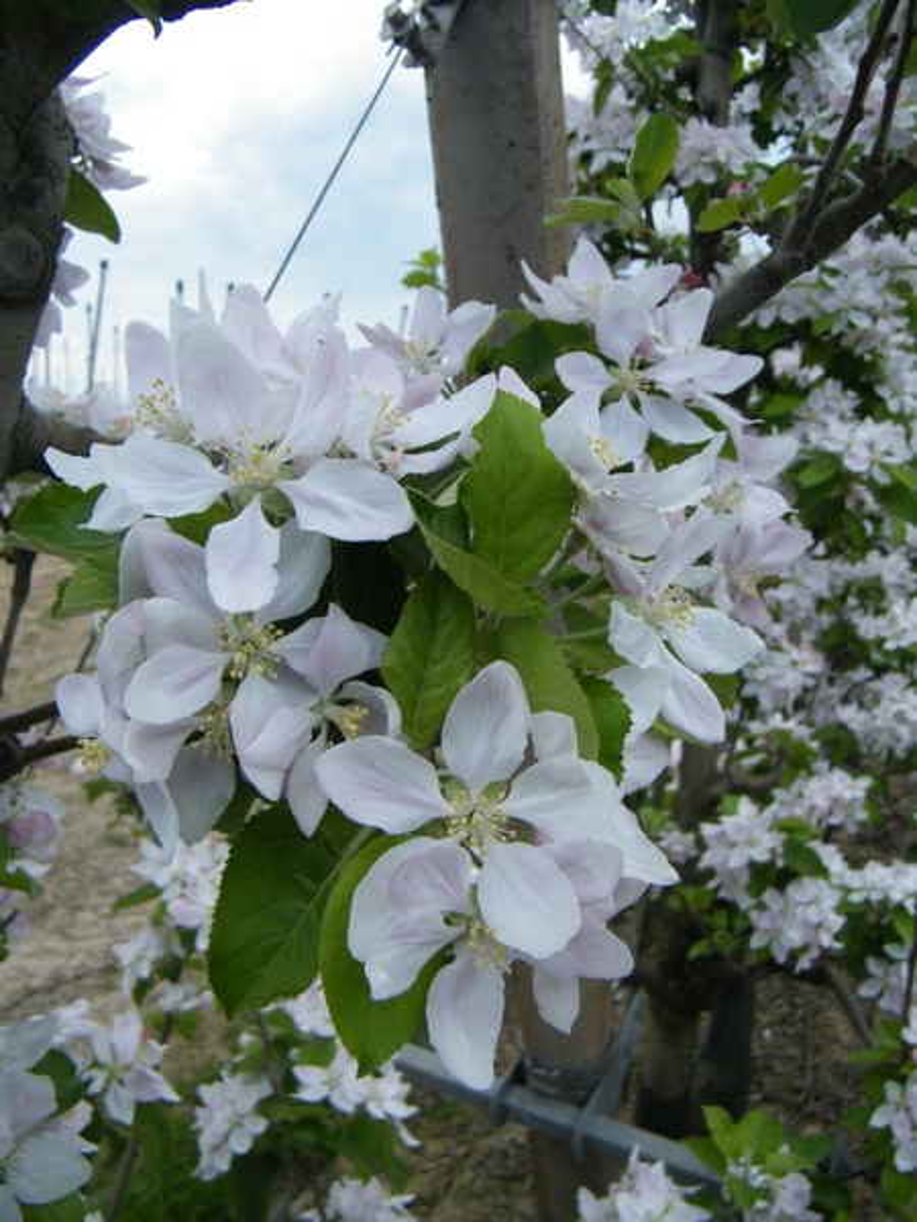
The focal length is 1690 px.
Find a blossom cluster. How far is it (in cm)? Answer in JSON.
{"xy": [310, 669], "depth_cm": 44.8}
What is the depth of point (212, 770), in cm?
46.5
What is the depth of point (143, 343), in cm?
51.1
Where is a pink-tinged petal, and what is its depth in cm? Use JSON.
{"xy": [467, 1019], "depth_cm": 44.9}
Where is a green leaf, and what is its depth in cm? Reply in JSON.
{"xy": [351, 978], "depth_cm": 44.4}
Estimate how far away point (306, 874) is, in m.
0.478
